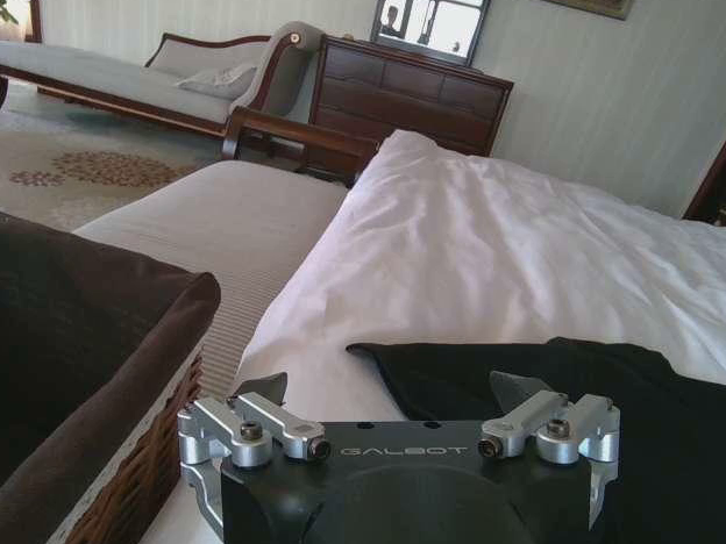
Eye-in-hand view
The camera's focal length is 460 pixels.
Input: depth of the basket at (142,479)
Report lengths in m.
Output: about 0.27 m
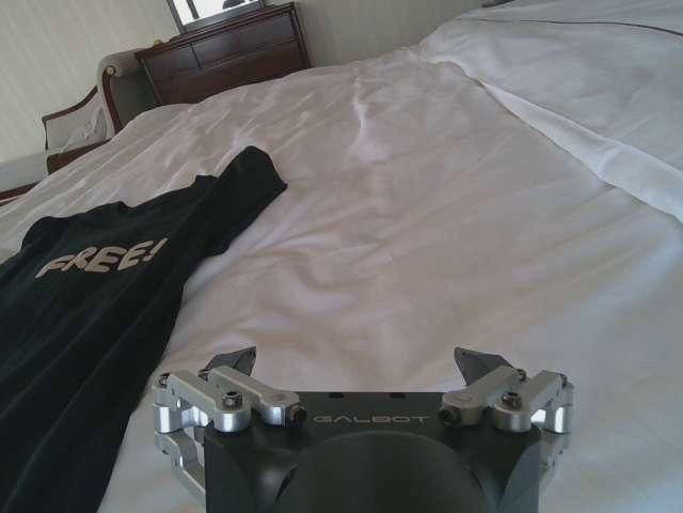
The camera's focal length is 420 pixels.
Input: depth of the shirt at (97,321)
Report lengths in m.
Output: about 0.37 m
